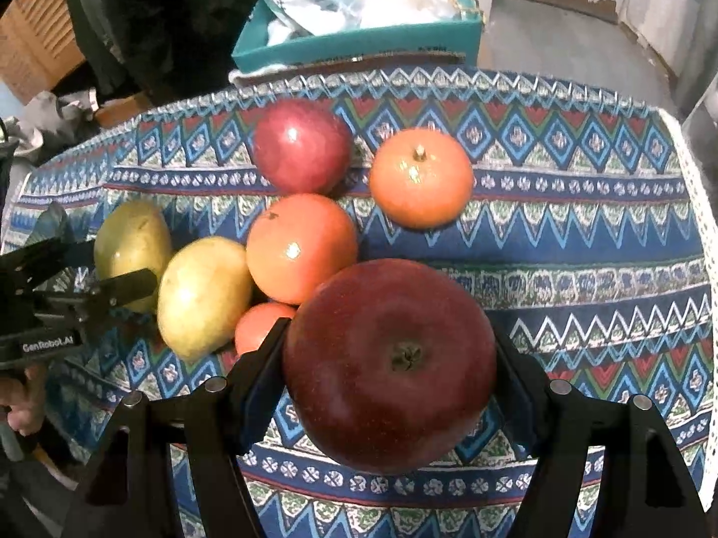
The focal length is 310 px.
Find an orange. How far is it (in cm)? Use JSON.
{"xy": [421, 176], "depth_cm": 16.5}
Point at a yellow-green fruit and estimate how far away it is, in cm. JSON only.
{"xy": [206, 284], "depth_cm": 14.8}
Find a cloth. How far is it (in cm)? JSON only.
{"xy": [585, 241], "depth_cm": 18.9}
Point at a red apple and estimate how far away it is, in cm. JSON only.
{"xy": [390, 350], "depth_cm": 7.2}
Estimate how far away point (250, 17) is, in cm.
36.4
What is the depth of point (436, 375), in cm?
7.1
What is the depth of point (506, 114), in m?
0.222
